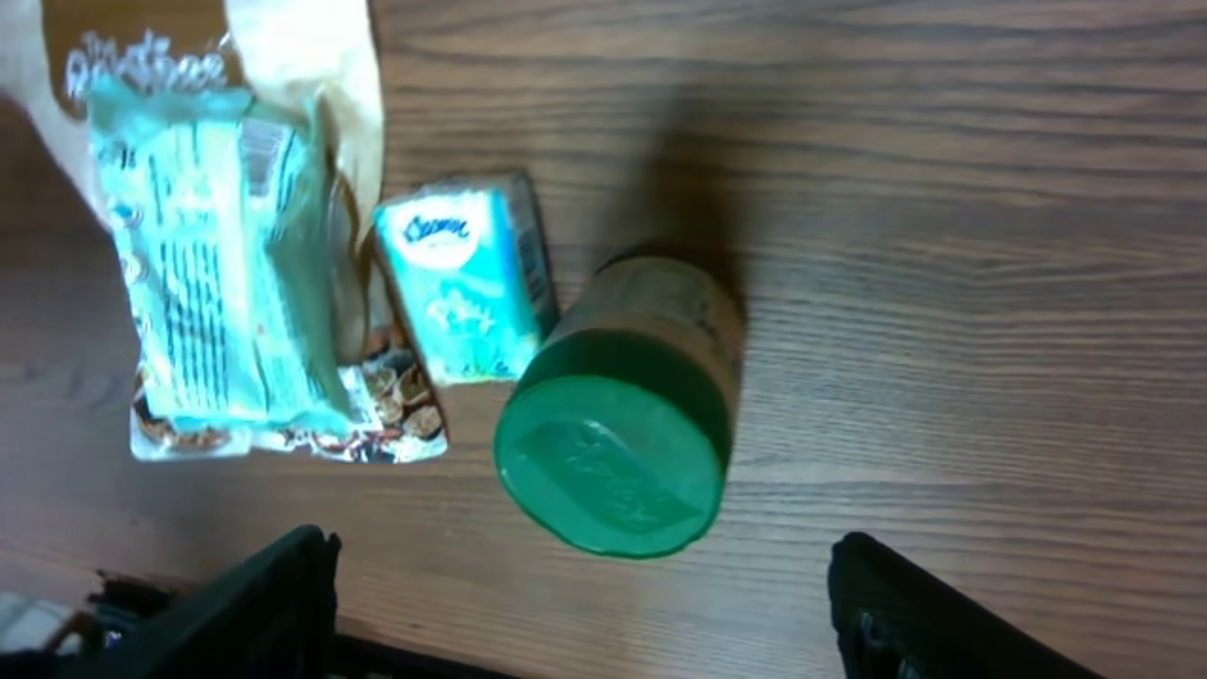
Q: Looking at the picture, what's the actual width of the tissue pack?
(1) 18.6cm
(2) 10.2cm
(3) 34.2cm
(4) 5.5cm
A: 4
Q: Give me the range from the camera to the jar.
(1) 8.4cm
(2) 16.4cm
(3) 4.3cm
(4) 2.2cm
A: 2
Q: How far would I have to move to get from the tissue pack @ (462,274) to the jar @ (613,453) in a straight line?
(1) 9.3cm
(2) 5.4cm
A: 1
